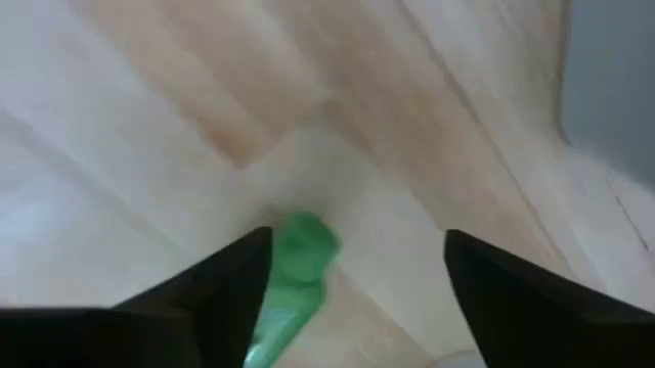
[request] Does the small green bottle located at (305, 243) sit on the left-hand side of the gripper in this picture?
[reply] Yes
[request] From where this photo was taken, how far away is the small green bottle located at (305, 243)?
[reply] 122 mm
